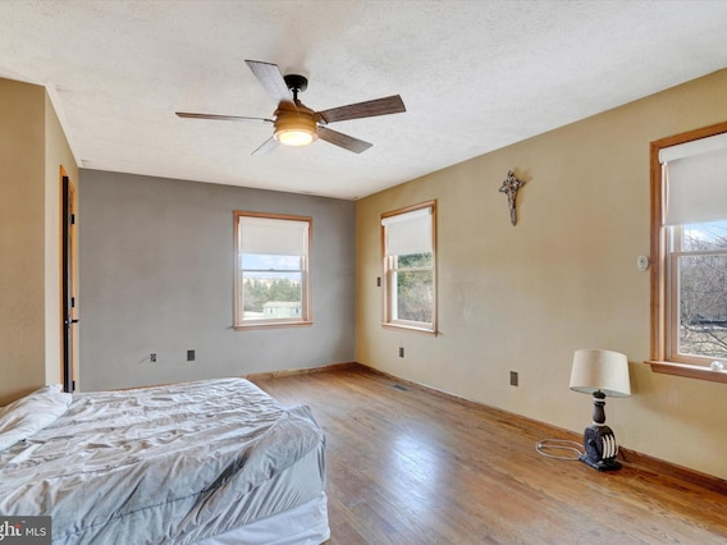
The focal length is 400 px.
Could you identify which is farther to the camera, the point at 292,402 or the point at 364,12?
the point at 292,402

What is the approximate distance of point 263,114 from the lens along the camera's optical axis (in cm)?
313

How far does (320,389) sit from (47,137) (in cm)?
361

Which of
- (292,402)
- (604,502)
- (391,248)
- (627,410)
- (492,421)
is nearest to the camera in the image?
(604,502)

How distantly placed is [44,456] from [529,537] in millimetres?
2358

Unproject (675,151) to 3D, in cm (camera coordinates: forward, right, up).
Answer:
(264, 211, 82)

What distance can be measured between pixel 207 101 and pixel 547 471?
11.7ft

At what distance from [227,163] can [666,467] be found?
4.67 meters

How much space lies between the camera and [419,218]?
503 cm

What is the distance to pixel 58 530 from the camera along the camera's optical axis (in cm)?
147

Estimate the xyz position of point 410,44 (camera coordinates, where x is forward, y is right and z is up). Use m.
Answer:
(2.18, 0.26, 1.26)

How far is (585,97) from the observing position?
111 inches

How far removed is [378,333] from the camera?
18.9 ft

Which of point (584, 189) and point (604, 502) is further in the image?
point (584, 189)

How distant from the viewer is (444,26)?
2.03 m

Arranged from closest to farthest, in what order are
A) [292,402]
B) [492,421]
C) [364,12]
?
[364,12]
[492,421]
[292,402]

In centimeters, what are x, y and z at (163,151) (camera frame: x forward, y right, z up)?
(398, -198, 120)

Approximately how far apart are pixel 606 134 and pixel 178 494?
359cm

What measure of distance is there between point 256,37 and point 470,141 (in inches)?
87.8

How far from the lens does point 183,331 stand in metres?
5.07

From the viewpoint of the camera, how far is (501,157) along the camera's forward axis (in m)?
3.91

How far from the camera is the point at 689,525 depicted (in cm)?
211

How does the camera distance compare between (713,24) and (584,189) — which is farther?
(584,189)
